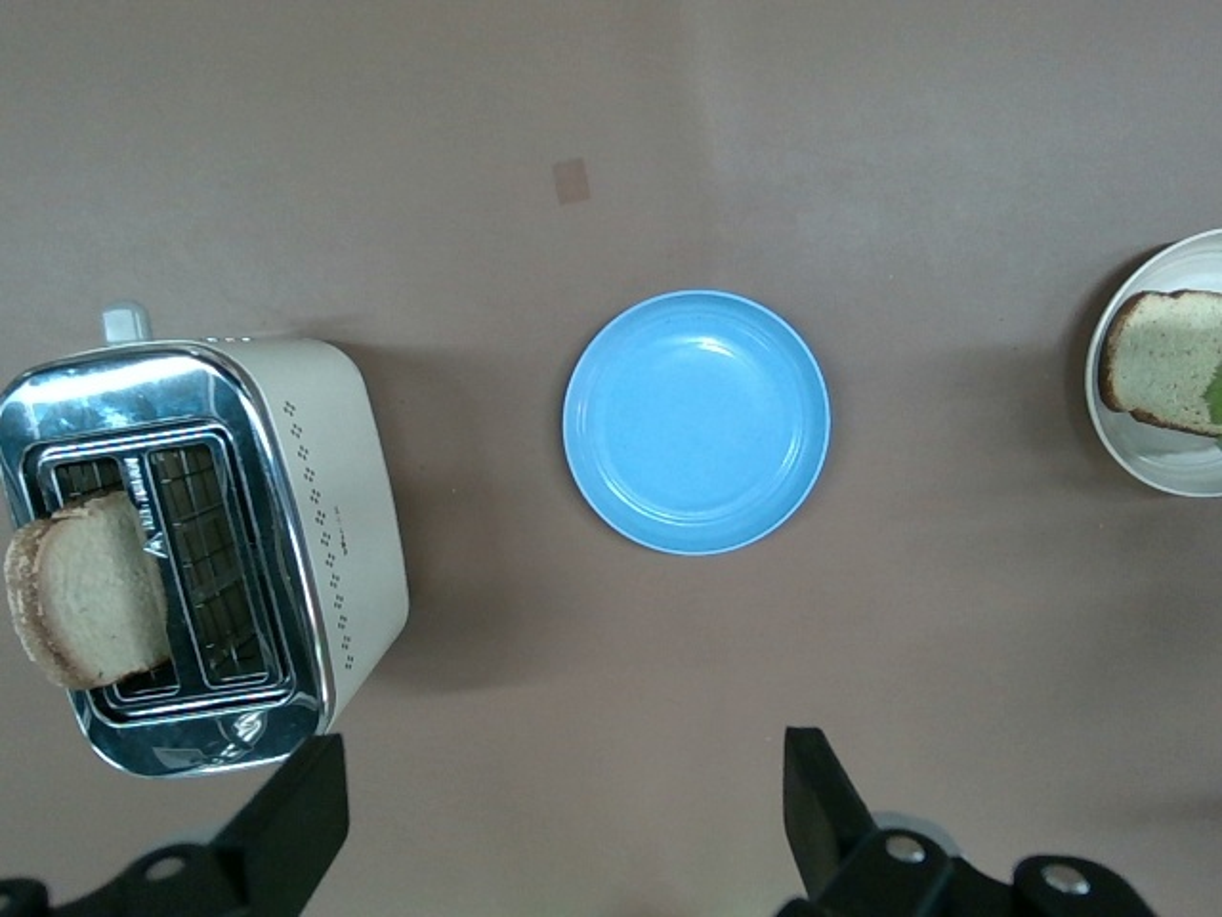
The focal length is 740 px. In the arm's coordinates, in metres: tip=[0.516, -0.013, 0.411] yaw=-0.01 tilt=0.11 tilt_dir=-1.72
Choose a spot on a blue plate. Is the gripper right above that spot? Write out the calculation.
Blue plate: pixel (697, 411)
Where the gripper would land: (611, 444)
Offset right in the image ≈ 0.067 m
Offset up in the image ≈ 0.024 m
Image right, in the arm's axes = (cos(yaw), sin(yaw)) = (cos(-0.01), sin(-0.01)) = (1.000, -0.010)
Image up, in the arm's axes = (-sin(yaw), cos(yaw)) = (0.010, 1.000)
Move = offset right * image right + offset up * image up = 0.067 * (1.000, -0.010) + 0.024 * (0.010, 1.000) = (0.067, 0.023) m
Goal = tip + move = (0.516, -0.013) + (0.067, 0.023) = (0.583, 0.010) m
Distance to move = sqrt(0.067^2 + 0.023^2) = 0.071 m
Lined up (within 0.02 m)? 0.071 >= 0.02, so no
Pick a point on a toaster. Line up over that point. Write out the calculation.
Toaster: pixel (239, 444)
Where the gripper would land: (611, 444)
Offset right in the image ≈ -0.194 m
Offset up in the image ≈ 0.031 m
Image right, in the arm's axes = (cos(yaw), sin(yaw)) = (cos(-0.01), sin(-0.01)) = (1.000, -0.010)
Image up, in the arm's axes = (-sin(yaw), cos(yaw)) = (0.010, 1.000)
Move = offset right * image right + offset up * image up = -0.194 * (1.000, -0.010) + 0.031 * (0.010, 1.000) = (-0.194, 0.033) m
Goal = tip + move = (0.516, -0.013) + (-0.194, 0.033) = (0.322, 0.020) m
Distance to move = sqrt((-0.194)^2 + 0.033^2) = 0.197 m
Already lined up (within 0.02 m)? 0.197 >= 0.02, so no
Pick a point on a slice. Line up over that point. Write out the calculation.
Slice: pixel (86, 593)
Where the gripper would land: (611, 444)
Offset right in the image ≈ -0.273 m
Offset up in the image ≈ -0.043 m
Image right, in the arm's axes = (cos(yaw), sin(yaw)) = (cos(-0.01), sin(-0.01)) = (1.000, -0.010)
Image up, in the arm's axes = (-sin(yaw), cos(yaw)) = (0.010, 1.000)
Move = offset right * image right + offset up * image up = -0.273 * (1.000, -0.010) + (-0.043) * (0.010, 1.000) = (-0.273, -0.040) m
Goal = tip + move = (0.516, -0.013) + (-0.273, -0.040) = (0.243, -0.053) m
Distance to move = sqrt((-0.273)^2 + (-0.040)^2) = 0.276 m
Already lined up (within 0.02 m)? 0.276 >= 0.02, so no
